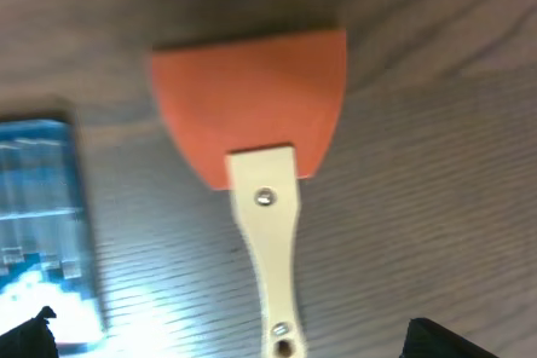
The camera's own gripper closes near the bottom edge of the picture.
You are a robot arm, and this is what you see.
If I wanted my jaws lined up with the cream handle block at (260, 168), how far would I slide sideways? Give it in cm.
1.7 cm right
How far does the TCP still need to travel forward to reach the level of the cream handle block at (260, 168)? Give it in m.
0.119 m
